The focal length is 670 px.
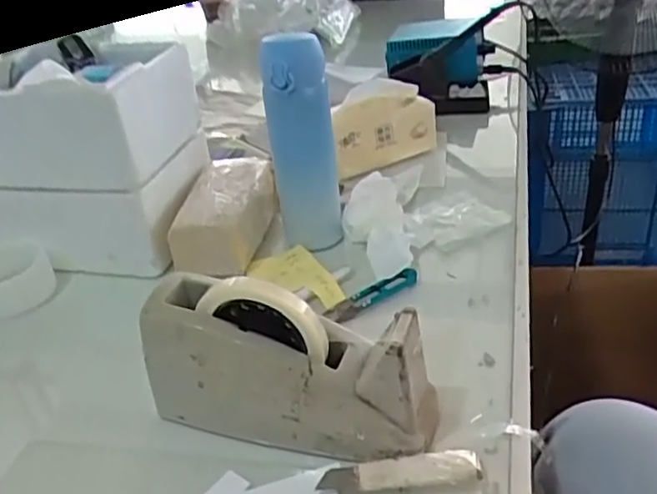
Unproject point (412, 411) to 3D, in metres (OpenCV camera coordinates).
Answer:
(0.058, 0.113, 0.457)

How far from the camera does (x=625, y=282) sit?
1.039m

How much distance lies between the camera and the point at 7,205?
0.688 m

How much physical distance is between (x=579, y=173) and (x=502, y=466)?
54.56 inches

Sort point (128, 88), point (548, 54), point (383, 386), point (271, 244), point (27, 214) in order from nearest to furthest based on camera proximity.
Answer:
point (383, 386) → point (128, 88) → point (27, 214) → point (271, 244) → point (548, 54)

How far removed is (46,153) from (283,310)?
35.3 cm

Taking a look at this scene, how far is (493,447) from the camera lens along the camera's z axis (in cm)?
47.7

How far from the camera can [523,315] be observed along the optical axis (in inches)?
23.81

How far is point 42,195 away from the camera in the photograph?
672 millimetres

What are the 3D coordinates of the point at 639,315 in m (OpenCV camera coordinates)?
(0.508, 0.111, 1.088)

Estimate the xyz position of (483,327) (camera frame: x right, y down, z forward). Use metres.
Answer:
(0.147, 0.076, 0.632)

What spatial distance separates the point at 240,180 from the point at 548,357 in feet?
2.276

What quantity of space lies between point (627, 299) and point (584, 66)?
0.768 meters

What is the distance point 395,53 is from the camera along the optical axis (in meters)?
1.003

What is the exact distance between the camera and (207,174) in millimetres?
740

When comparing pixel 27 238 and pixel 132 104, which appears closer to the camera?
pixel 132 104

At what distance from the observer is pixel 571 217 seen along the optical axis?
1.785m

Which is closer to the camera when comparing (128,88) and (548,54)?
(128,88)

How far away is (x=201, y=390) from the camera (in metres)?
0.489

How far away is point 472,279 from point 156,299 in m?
0.306

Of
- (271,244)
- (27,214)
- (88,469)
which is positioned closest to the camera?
(88,469)

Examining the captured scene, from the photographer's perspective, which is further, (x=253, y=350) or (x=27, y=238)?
(x=27, y=238)

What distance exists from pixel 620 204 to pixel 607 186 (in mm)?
107
